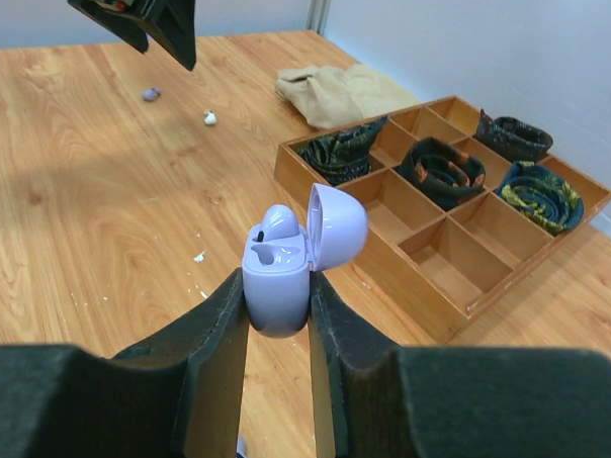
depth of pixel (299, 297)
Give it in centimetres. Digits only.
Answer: 11.6
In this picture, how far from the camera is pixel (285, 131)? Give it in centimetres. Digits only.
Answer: 54.4
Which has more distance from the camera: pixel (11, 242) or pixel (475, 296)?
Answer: pixel (475, 296)
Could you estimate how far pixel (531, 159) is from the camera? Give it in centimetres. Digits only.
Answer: 50.1
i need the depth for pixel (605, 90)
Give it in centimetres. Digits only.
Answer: 49.8
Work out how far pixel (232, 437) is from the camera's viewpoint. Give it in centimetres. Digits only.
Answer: 10.4
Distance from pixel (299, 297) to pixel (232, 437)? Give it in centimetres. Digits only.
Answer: 4.1
